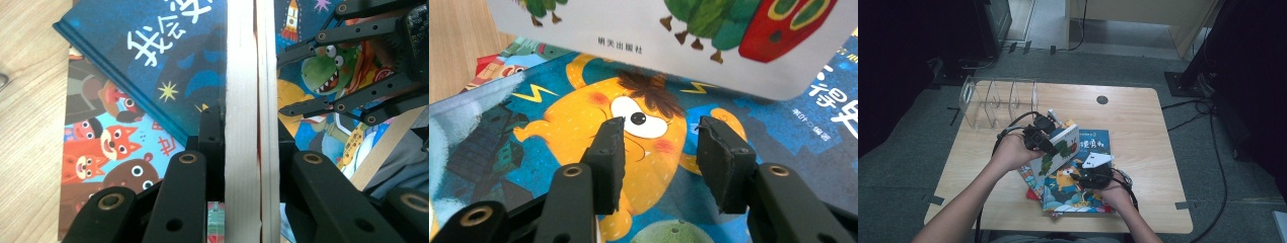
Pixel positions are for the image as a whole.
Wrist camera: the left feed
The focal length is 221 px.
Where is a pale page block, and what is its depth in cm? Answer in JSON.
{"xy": [250, 91], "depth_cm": 7.7}
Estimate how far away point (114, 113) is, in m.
0.188
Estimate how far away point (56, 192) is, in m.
0.198
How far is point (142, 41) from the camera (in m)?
0.184
